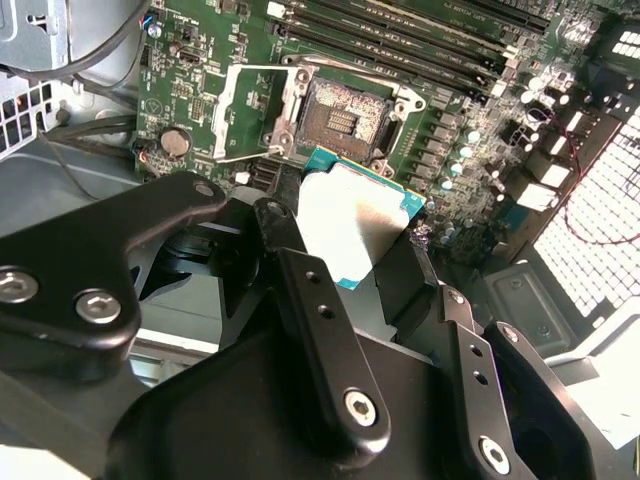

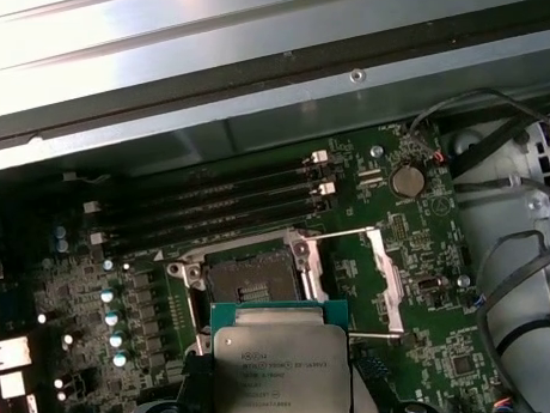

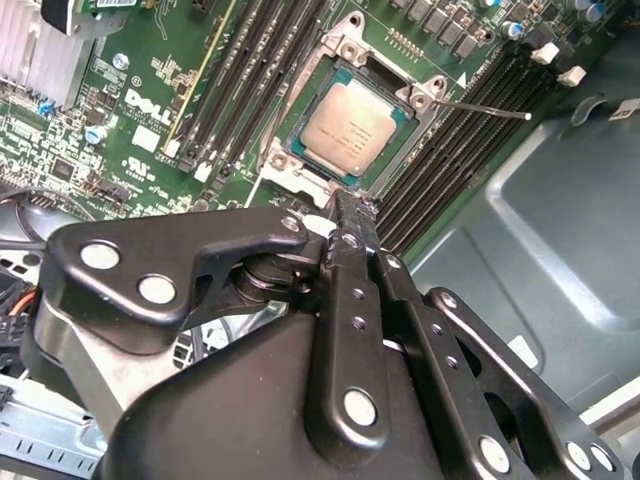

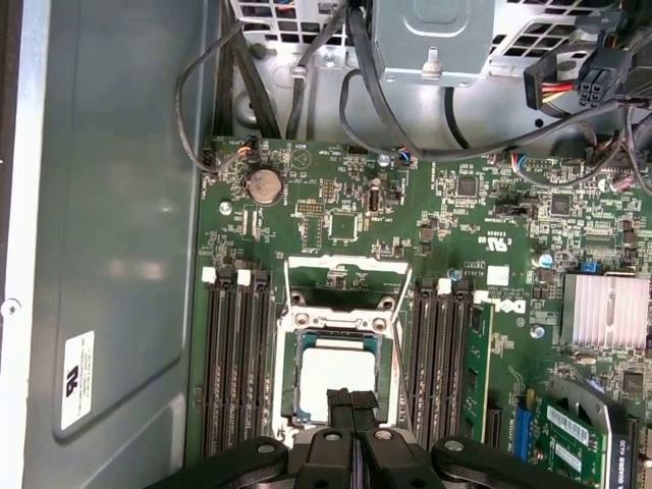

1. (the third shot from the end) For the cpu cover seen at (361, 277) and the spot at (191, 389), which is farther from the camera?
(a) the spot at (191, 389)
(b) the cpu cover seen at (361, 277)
b
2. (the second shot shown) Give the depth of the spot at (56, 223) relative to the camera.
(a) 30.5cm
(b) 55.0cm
a
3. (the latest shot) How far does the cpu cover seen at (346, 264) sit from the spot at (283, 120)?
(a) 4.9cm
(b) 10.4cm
b
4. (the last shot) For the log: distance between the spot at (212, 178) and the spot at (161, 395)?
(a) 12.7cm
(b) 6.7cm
a
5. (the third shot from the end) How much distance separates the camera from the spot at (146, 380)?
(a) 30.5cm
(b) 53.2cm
a
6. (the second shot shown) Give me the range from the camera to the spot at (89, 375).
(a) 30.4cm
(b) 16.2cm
a
